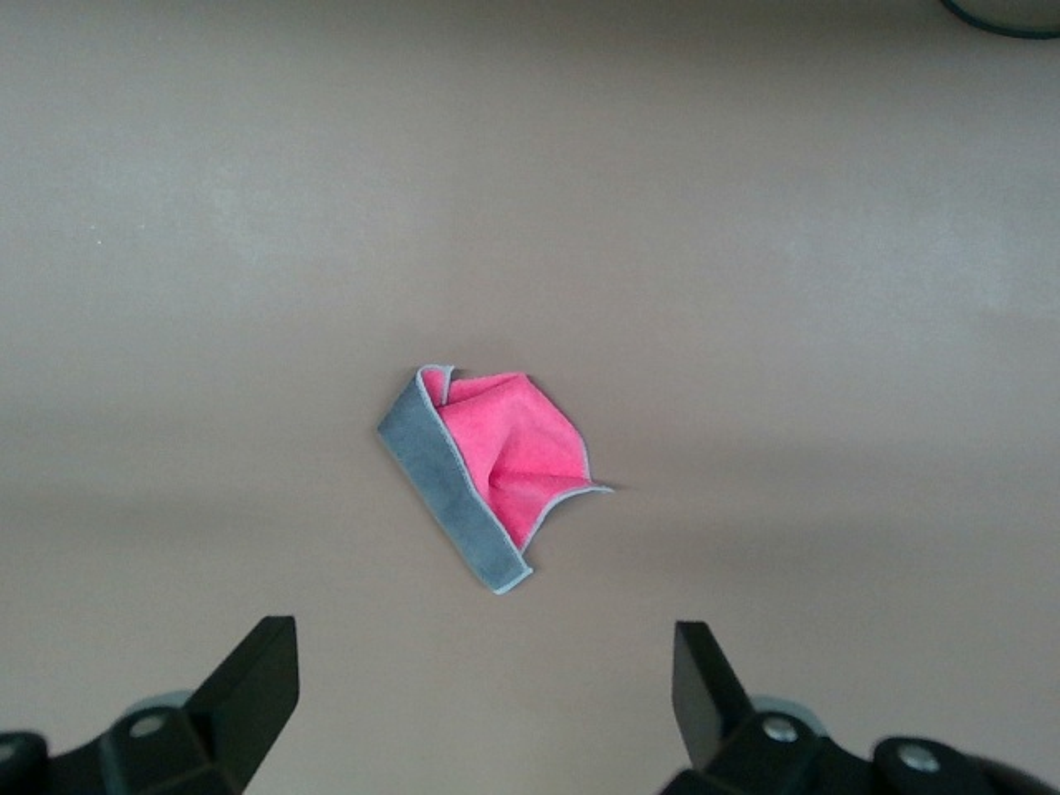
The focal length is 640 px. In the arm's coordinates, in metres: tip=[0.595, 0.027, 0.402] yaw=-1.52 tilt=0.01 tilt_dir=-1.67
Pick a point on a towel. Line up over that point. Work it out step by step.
Towel: at (487, 451)
Where the gripper would land: (513, 416)
Error right in the image ≈ -0.023 m
Error up in the image ≈ -0.030 m
Image right, in the arm's axes = (cos(yaw), sin(yaw)) = (cos(-1.52), sin(-1.52)) = (0.051, -0.999)
Image up, in the arm's axes = (-sin(yaw), cos(yaw)) = (0.999, 0.051)
Move = error right × image right + error up × image up = -0.023 × (0.051, -0.999) + (-0.030) × (0.999, 0.051) = (-0.031, 0.021) m
Goal = tip + move = (0.595, 0.027) + (-0.031, 0.021) = (0.564, 0.048) m
Distance to move = √((-0.031)² + 0.021²) = 0.037 m
Lined up already (within 0.02 m)? 0.037 ≥ 0.02, so no
